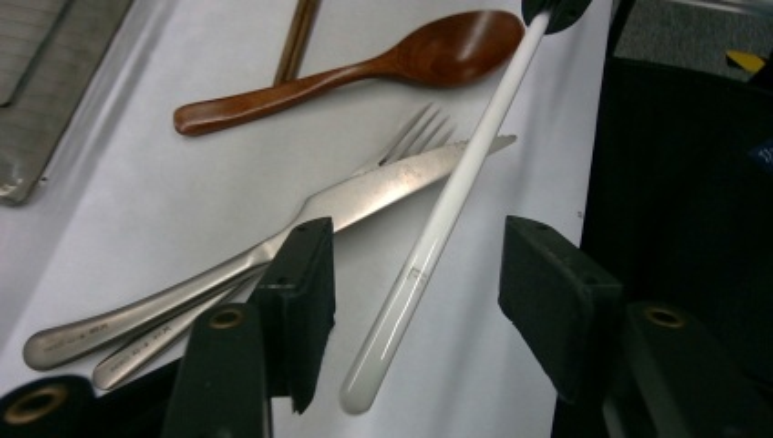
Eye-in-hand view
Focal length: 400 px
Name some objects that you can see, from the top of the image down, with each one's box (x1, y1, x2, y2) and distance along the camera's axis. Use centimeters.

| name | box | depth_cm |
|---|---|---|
| brown wooden chopstick | [273, 0, 321, 84] | 21.1 |
| gray metal tray | [0, 0, 131, 204] | 18.5 |
| brown wooden spoon | [173, 11, 523, 135] | 19.8 |
| silver fork | [24, 104, 452, 389] | 16.9 |
| silver table knife | [24, 142, 467, 370] | 17.5 |

